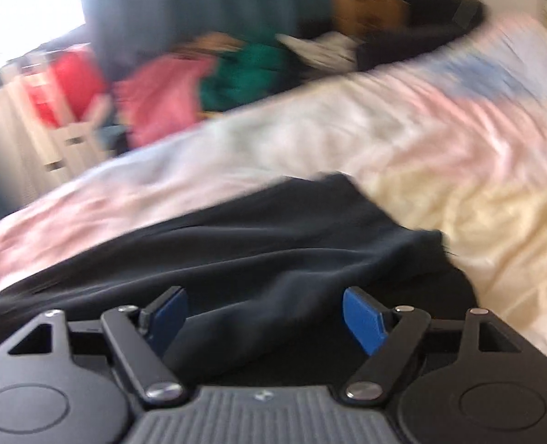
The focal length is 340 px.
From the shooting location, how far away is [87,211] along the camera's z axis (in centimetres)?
45.1

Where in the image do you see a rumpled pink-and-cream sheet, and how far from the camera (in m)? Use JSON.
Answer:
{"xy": [467, 165], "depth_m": 0.379}

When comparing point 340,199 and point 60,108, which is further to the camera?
point 60,108

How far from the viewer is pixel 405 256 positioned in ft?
0.845

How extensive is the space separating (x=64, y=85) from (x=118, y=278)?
1.023m

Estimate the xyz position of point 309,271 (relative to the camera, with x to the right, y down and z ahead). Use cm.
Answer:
(3.0, 4.0, 27.9)

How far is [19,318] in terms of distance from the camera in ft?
0.932

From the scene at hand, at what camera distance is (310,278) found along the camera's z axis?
0.262 m

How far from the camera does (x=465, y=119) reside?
1.502 ft

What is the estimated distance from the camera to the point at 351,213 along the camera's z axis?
34.7 cm

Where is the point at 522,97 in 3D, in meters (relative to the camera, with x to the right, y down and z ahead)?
(0.475, -0.233, 0.491)

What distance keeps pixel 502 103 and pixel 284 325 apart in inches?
21.40

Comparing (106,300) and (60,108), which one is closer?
(106,300)

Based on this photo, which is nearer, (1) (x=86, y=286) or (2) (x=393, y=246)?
(2) (x=393, y=246)

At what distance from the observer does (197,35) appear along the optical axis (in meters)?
1.216

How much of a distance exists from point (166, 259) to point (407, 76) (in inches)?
22.53

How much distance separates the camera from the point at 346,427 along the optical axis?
5.0 cm

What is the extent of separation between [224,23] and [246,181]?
1100 mm
